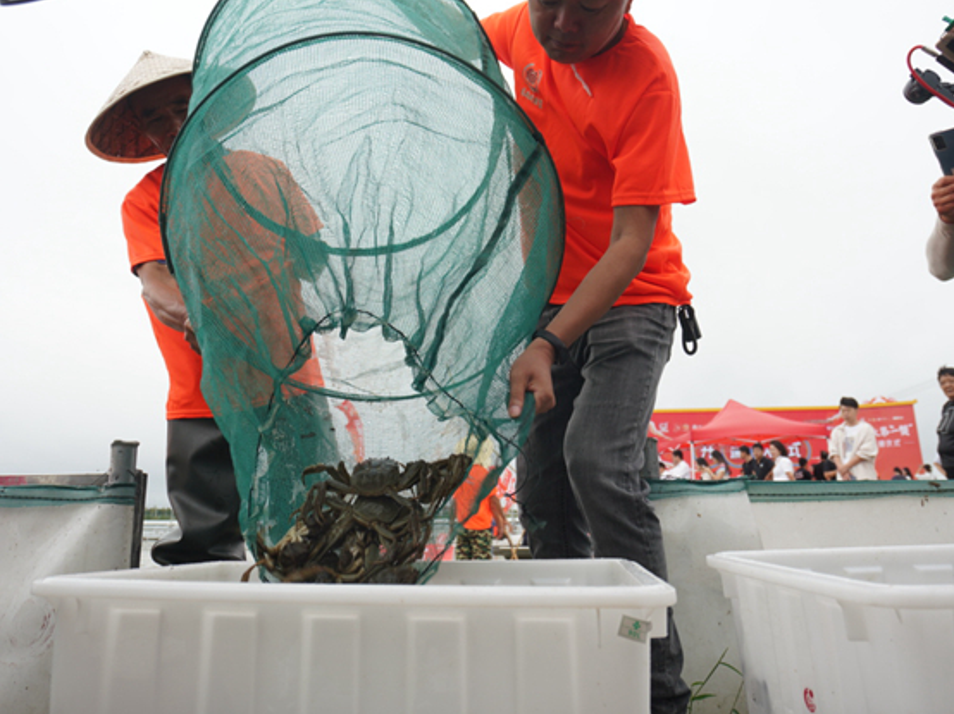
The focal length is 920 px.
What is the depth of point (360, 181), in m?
1.337
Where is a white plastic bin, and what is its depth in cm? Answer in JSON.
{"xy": [355, 701], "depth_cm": 104.9}
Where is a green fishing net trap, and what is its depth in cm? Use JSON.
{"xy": [359, 257], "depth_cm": 133.3}
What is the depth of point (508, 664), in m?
1.049
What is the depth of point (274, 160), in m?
1.348
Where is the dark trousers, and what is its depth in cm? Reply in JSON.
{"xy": [607, 467], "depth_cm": 155.2}
